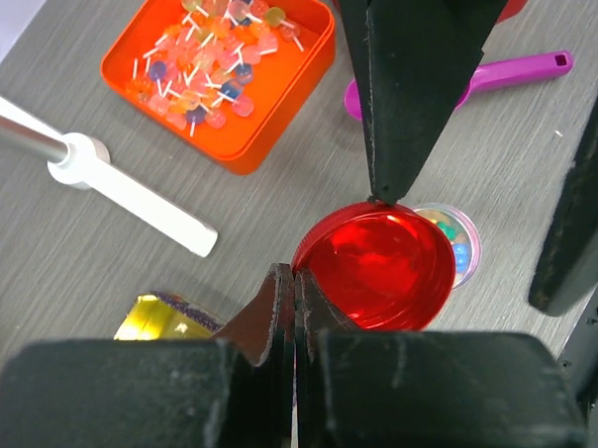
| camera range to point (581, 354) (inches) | 14 |
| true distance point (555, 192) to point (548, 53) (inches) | 5 |
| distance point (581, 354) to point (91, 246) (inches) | 20 |
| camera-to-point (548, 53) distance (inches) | 15 |
